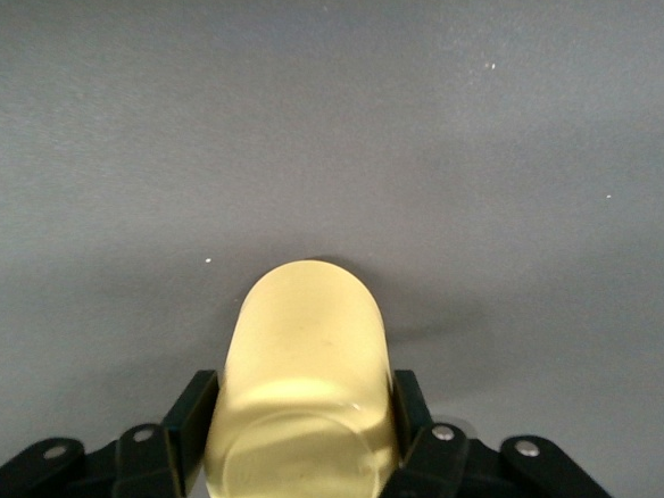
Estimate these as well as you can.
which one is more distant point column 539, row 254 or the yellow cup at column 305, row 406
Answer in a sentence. Of point column 539, row 254 and the yellow cup at column 305, row 406, the camera is farther from point column 539, row 254.
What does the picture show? A black two-fingered gripper holds a pale yellow, cup-like object against a plain grey background with a few tiny white specks.
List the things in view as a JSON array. ["yellow cup-like object", "black gripper fingers", "grey surface"]
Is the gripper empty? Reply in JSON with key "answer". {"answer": "no"}
